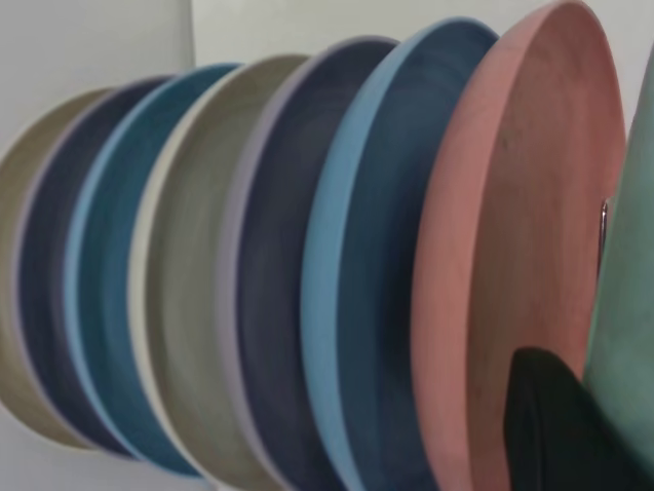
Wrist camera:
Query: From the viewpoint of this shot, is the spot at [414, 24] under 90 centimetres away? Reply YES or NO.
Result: YES
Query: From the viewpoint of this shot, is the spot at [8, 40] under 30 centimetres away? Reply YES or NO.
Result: NO
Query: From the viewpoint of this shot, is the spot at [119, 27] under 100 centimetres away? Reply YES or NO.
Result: YES
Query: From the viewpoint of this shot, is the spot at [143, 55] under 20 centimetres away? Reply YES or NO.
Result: NO
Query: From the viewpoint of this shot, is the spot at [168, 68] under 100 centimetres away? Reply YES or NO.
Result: YES
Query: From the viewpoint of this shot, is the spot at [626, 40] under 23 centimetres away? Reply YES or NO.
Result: NO
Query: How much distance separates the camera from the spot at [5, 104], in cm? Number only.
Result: 51.1
